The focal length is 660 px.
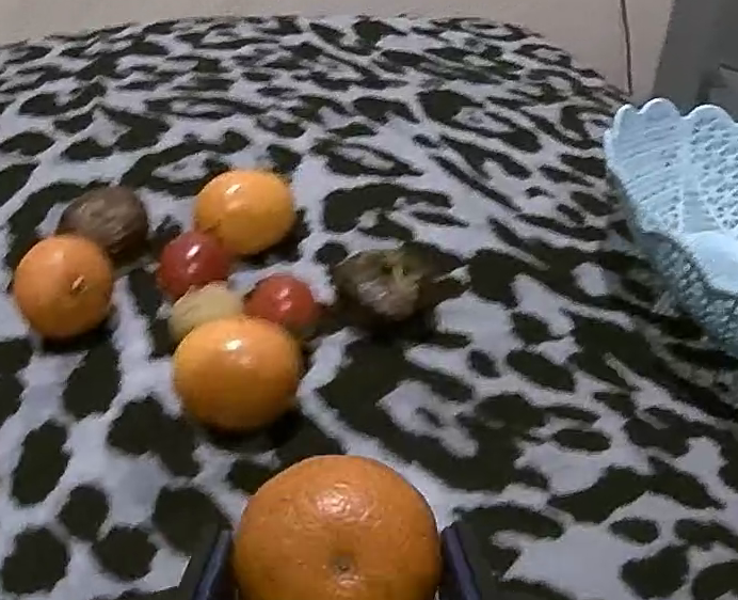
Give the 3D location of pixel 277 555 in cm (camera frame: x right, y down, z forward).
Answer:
(-1.5, 4.1, 9.9)

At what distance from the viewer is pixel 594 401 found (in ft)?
0.795

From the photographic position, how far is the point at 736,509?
0.210 metres

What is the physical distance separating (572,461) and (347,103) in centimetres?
27.6

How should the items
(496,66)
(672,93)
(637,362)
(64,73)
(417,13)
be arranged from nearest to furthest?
1. (637,362)
2. (64,73)
3. (496,66)
4. (417,13)
5. (672,93)

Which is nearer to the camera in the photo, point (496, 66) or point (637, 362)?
point (637, 362)

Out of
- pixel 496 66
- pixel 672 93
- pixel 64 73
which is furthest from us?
pixel 672 93

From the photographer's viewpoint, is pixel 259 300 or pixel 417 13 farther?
pixel 417 13

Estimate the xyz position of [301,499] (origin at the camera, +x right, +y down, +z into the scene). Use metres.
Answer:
(-0.011, 0.033, 0.105)

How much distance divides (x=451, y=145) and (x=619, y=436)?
0.671ft

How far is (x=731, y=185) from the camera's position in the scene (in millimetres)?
362

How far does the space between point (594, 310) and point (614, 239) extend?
0.224 ft

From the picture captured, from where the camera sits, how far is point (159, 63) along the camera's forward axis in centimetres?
44.1

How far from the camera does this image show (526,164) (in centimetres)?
37.6

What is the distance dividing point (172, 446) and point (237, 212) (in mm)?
105

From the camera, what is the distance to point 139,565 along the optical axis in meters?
0.172

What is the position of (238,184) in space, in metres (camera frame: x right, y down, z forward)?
(-0.055, -0.050, 0.271)

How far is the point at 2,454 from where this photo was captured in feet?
0.635

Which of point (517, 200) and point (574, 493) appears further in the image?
point (517, 200)

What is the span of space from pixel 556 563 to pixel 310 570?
0.122m

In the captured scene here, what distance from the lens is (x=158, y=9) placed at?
3.559 feet

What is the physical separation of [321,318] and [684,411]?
0.154 metres

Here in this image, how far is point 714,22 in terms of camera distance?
3.994 feet
